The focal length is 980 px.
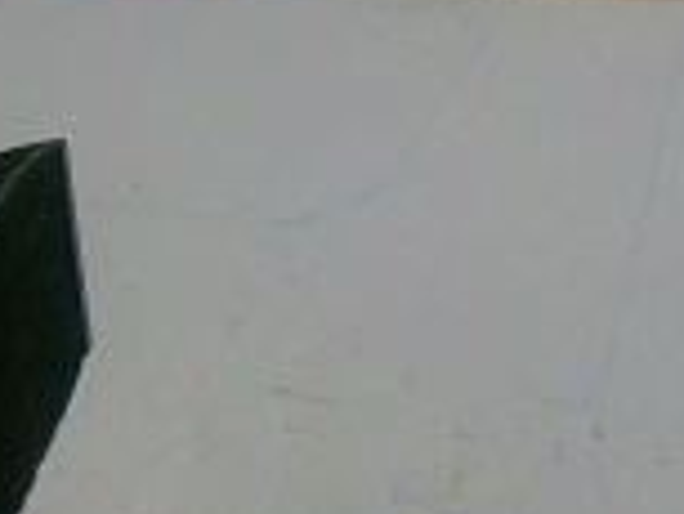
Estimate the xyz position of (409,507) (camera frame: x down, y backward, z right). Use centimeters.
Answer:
(4.6, -17.7, 1.2)

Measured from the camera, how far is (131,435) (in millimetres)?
200

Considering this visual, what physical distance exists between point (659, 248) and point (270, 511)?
0.398 ft

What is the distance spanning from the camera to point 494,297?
23.0 centimetres

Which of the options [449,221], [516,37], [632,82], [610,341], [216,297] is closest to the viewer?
[610,341]

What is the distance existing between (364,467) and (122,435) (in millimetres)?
51

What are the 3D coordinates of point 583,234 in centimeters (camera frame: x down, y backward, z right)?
(-0.6, -24.9, 6.2)

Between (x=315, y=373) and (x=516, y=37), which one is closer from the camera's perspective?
(x=315, y=373)

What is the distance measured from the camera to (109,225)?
0.906ft

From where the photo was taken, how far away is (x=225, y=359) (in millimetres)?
218

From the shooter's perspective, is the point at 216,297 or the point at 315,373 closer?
the point at 315,373

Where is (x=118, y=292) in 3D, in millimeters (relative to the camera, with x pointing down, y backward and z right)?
(9, -246, -56)

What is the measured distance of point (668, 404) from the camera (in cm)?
19.4

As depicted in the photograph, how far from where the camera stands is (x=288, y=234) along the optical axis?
0.262 m

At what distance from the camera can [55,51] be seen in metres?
0.407

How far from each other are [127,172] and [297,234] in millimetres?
71

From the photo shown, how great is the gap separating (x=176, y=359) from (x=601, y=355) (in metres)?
0.094

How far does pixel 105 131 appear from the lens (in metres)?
0.330

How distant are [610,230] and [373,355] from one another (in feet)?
0.250

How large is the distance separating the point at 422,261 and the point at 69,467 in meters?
0.099

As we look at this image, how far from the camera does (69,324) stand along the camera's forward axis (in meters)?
0.108

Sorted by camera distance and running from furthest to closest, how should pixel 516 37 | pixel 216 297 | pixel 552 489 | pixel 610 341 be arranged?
pixel 516 37 > pixel 216 297 > pixel 610 341 > pixel 552 489

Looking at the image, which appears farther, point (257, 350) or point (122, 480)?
point (257, 350)
